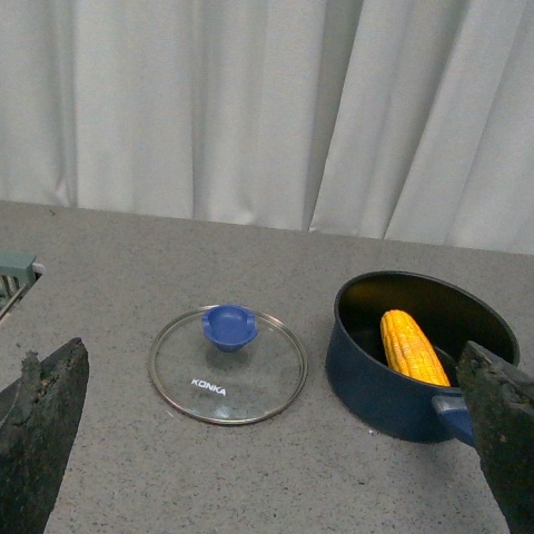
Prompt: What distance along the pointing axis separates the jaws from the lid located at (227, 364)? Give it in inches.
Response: 11.3 in

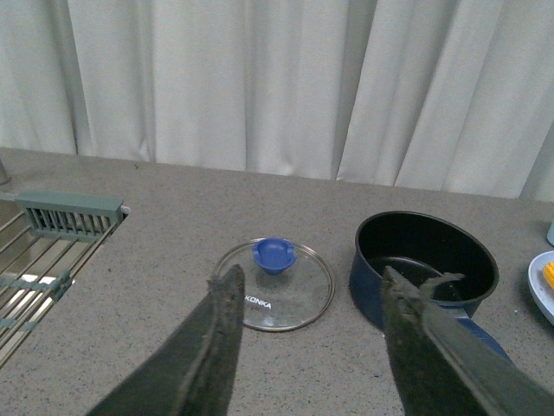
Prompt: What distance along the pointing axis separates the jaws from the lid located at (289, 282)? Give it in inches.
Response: 11.4 in

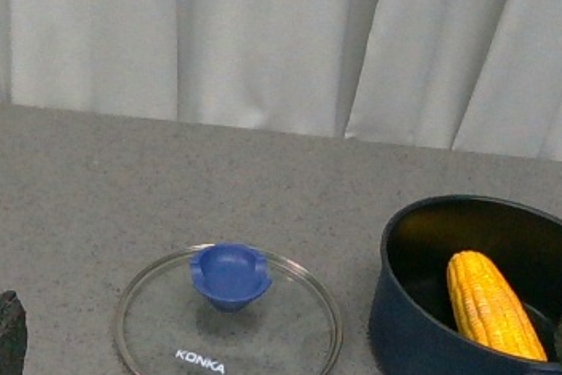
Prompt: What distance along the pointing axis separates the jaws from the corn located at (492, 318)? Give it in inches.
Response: 9.6 in

